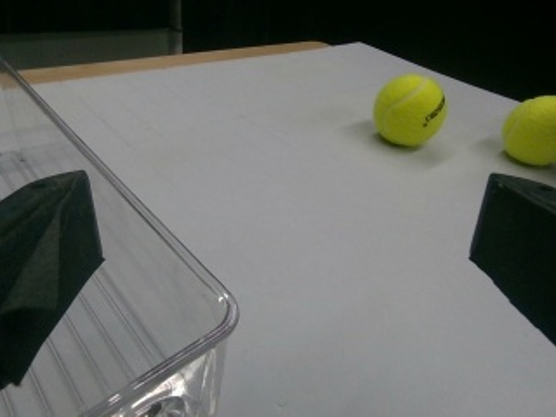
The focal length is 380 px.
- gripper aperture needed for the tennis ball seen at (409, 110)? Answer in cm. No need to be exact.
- The tennis ball seen at (409, 110): about 6 cm.
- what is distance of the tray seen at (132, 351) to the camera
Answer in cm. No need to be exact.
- I'd estimate 17 cm.
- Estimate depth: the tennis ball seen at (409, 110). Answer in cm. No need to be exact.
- Roughly 34 cm.
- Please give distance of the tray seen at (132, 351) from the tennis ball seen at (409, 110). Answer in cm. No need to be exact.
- About 29 cm.
